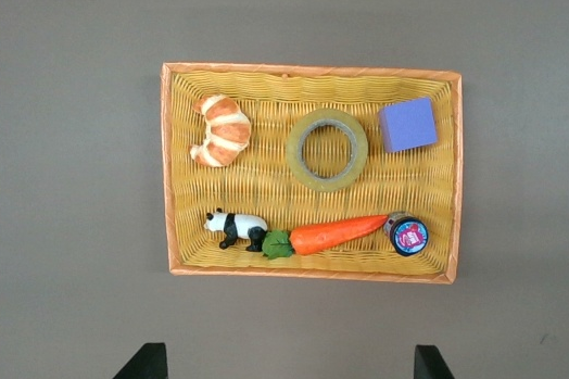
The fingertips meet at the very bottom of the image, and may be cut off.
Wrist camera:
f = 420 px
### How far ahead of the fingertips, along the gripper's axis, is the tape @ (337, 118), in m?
Projected onto the approach axis, the distance from the fingertips to the tape @ (337, 118) comes to 0.414 m.

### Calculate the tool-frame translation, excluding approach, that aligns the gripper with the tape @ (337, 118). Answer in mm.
The alignment correction needed for the tape @ (337, 118) in the gripper's own frame is 36 mm to the right and 150 mm up.

